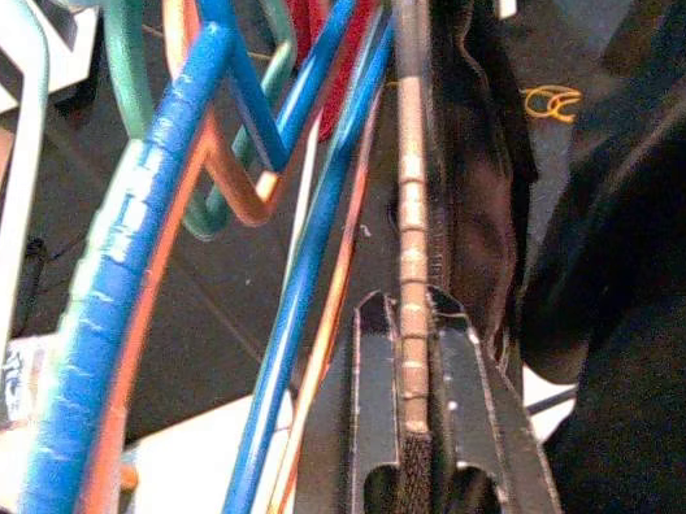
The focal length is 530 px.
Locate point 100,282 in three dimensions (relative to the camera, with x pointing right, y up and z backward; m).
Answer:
(-0.035, -0.004, -0.077)

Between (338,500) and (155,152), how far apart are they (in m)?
0.059

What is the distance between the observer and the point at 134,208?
0.081 meters

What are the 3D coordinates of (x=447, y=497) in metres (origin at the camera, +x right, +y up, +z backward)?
(0.013, -0.031, -0.066)

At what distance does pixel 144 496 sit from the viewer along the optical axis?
89.6 centimetres

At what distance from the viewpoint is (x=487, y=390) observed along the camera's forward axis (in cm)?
7.3

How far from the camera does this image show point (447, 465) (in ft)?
0.217

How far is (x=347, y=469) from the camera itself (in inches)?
2.69

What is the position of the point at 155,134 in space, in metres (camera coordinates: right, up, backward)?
(-0.031, 0.020, -0.087)

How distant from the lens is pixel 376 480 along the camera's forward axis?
0.066 metres

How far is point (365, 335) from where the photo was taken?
8.3cm

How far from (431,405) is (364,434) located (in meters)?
0.013

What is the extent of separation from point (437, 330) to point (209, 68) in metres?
0.066

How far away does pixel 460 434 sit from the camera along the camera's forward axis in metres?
0.067

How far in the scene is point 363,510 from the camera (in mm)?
64

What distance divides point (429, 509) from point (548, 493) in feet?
0.053

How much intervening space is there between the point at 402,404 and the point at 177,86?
68 millimetres

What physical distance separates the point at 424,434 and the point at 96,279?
0.171 feet
